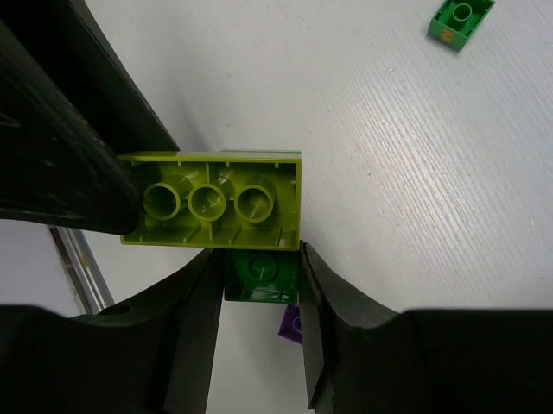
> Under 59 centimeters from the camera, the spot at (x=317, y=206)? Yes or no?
Yes
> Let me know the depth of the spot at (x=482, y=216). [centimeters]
Roughly 27.0 centimeters from the viewpoint.
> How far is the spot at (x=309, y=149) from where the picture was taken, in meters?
0.305 meters or so.
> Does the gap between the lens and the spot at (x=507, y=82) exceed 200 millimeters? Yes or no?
Yes
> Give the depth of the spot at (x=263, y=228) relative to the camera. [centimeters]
Roughly 12.2 centimeters from the viewpoint.
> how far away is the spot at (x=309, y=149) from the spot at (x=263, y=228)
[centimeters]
roughly 19.6 centimeters
